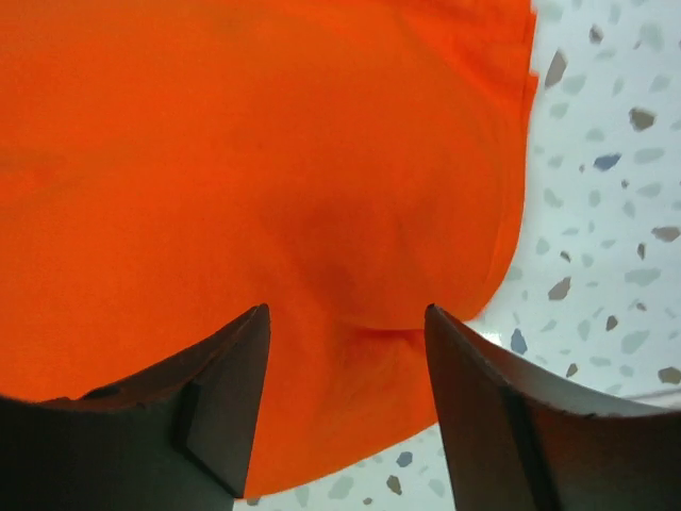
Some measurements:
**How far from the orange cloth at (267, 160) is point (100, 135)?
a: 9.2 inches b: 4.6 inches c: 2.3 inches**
b

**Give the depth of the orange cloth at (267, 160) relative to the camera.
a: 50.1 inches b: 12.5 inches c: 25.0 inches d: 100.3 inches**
b

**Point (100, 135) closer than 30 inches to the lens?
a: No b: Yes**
b

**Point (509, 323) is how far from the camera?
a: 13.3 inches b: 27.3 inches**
a

